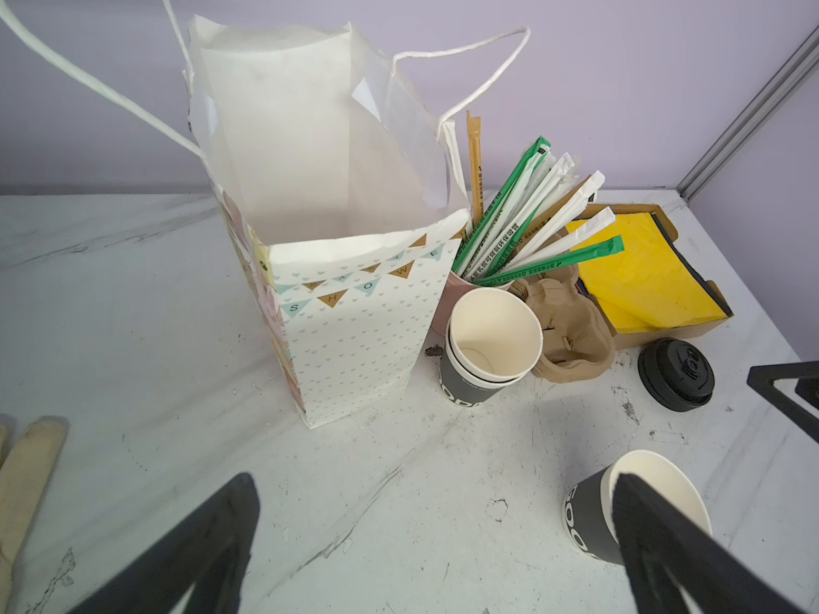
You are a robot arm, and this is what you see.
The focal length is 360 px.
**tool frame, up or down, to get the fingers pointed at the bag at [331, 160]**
Up.

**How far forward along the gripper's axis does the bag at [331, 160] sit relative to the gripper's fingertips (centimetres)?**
33.8 centimetres.

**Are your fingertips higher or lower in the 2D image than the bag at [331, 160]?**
Lower.

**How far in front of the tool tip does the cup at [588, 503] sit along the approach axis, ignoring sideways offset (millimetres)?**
146 millimetres.

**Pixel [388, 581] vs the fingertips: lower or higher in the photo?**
Lower.

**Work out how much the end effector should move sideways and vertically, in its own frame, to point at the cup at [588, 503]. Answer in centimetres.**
13.8 centimetres to the right, 21.7 centimetres down.

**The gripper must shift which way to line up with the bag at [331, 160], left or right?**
Left.

